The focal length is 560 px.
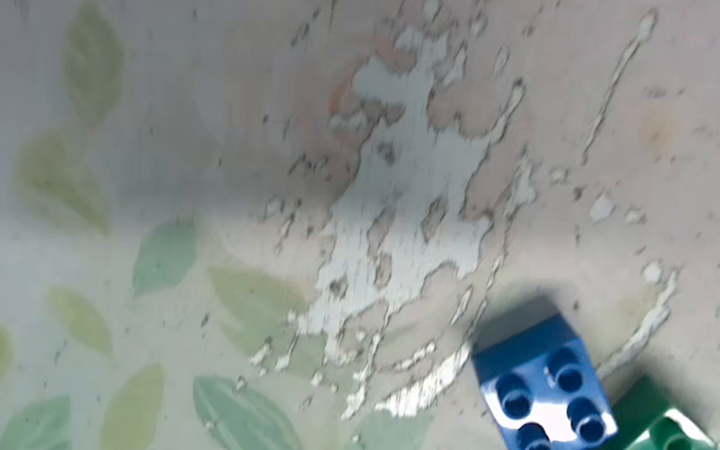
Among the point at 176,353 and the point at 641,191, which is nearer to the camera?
the point at 641,191

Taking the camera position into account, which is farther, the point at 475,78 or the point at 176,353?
the point at 176,353

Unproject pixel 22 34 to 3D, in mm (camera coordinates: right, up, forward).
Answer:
(-93, 50, 170)

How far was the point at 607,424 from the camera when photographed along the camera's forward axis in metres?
0.16

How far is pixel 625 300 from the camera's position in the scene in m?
0.17

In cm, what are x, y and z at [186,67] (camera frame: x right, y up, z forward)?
(-4.8, 4.1, 16.8)

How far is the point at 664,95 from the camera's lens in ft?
0.51

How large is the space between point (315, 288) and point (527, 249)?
66 millimetres

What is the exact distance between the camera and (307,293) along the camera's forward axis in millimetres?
177

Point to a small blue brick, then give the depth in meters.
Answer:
(542, 394), 0.158 meters

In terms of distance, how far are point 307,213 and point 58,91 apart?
3.02 inches

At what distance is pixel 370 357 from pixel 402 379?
13mm

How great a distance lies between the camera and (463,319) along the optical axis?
0.17 meters

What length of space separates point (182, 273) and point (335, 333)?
50mm

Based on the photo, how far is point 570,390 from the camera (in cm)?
15.4

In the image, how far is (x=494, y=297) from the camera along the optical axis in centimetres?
17.2

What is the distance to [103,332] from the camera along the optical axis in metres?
0.18
